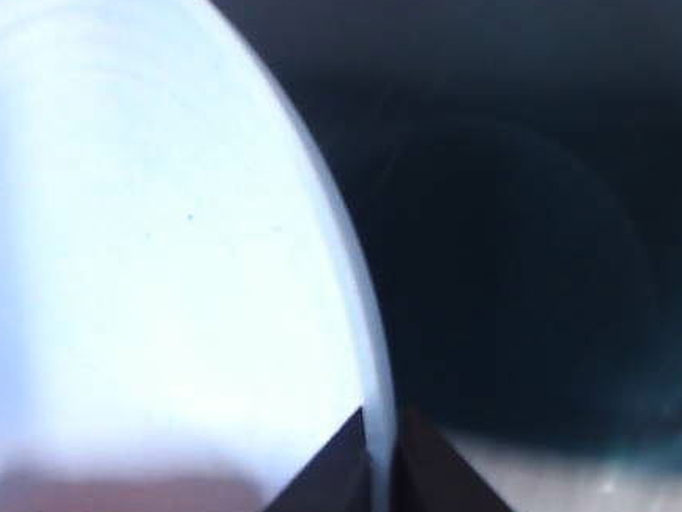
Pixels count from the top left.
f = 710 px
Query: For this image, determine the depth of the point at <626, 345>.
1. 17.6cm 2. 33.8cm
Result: 1. 17.6cm
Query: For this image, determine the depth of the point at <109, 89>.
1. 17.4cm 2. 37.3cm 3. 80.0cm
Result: 1. 17.4cm
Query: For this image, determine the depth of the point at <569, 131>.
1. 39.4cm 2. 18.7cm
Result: 2. 18.7cm
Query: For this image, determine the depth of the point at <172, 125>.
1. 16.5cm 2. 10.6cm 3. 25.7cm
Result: 1. 16.5cm
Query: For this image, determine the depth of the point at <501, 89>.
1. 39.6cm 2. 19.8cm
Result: 2. 19.8cm
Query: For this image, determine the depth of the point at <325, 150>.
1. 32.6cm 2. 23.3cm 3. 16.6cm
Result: 2. 23.3cm
